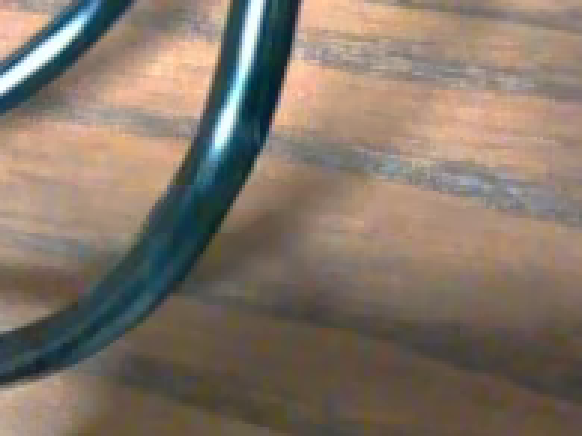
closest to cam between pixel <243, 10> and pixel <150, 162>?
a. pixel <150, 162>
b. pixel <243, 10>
b
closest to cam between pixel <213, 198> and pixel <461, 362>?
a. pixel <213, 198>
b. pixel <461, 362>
a
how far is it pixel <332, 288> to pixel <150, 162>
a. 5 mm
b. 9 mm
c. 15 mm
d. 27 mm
d
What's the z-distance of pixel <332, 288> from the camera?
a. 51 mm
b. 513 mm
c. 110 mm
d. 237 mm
c
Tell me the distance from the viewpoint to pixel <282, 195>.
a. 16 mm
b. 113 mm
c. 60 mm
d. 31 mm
b
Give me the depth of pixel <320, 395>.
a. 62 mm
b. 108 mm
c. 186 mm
b
